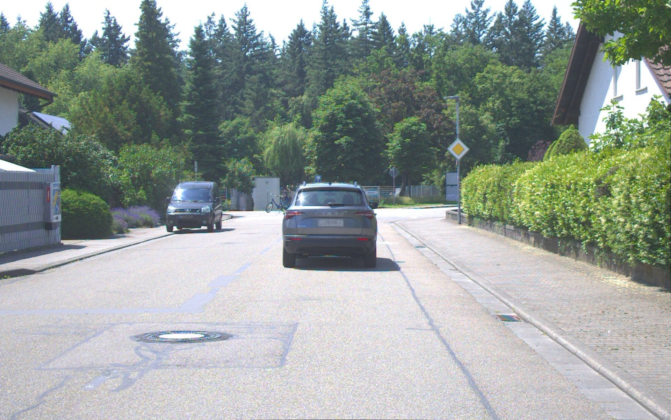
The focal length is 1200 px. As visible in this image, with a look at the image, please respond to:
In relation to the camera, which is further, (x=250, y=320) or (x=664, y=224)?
(x=664, y=224)

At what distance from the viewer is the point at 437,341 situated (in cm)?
1186

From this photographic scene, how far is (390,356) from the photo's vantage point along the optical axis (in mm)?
10699

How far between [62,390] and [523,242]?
22213mm

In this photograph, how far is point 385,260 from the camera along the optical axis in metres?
24.4

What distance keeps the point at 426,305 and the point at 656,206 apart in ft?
10.9

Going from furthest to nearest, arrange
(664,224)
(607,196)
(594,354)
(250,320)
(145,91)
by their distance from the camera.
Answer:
(145,91)
(607,196)
(664,224)
(250,320)
(594,354)

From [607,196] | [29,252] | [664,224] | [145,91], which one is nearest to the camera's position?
[664,224]

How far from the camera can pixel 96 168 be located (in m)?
37.7

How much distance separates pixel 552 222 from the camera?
24.8 meters

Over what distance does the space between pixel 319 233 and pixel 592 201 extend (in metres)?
4.87

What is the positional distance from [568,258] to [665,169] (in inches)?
324

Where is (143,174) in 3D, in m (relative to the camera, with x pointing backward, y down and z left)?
(-50.72, -1.31, 8.04)

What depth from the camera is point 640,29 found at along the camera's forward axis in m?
14.1

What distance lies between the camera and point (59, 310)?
47.2 ft

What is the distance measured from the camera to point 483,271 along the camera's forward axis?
21.1m

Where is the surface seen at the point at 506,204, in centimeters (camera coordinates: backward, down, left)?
(-3346, -2, -483)

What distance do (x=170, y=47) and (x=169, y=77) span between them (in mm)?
1737

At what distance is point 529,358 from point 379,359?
1.38m

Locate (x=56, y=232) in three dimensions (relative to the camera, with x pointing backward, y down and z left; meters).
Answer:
(-31.13, 0.70, 7.21)

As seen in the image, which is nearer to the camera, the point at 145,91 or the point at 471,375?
the point at 471,375

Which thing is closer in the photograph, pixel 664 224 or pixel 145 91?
pixel 664 224

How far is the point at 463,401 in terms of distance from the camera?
858 centimetres
